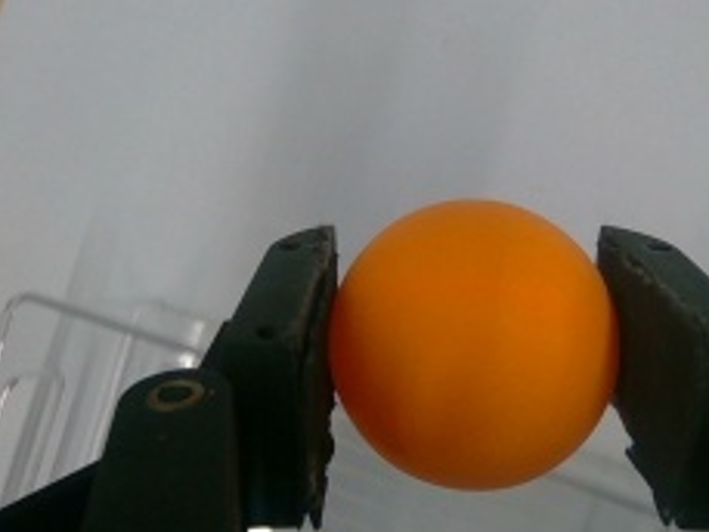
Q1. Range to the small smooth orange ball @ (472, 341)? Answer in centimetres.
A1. 7.1 centimeters

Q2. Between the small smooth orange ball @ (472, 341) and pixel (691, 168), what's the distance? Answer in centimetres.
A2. 23.0 centimeters

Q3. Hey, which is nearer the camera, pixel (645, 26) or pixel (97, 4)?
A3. pixel (645, 26)

